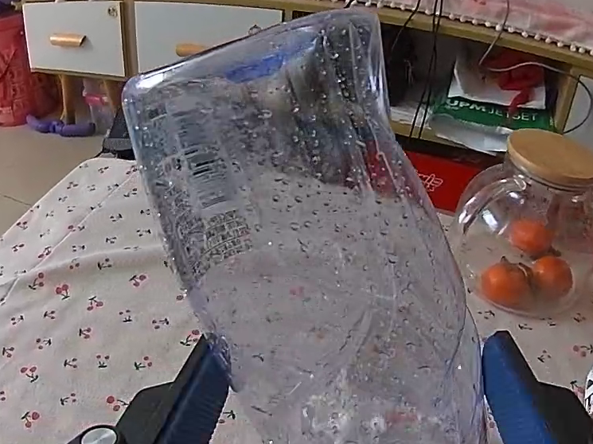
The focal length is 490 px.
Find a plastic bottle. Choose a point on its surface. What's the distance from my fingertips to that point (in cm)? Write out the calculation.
Where the fingertips would meet: pixel (355, 349), depth ≈ 13.1 cm
Plastic bottle: pixel (302, 227), depth ≈ 10.1 cm
Ahead = object depth - fingertip depth = 10.1 - 13.1 = -3.0 cm
Right of the fingertips ≈ -1.1 cm
Down from the fingertips ≈ -3.3 cm
Straight-line distance = √(ahead² + right² + down²) = √((-3.0)² + (-1.1)² + (-3.3)²) = 4.6 cm
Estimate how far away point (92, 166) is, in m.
0.516
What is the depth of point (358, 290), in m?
0.104
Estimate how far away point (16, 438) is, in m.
0.241
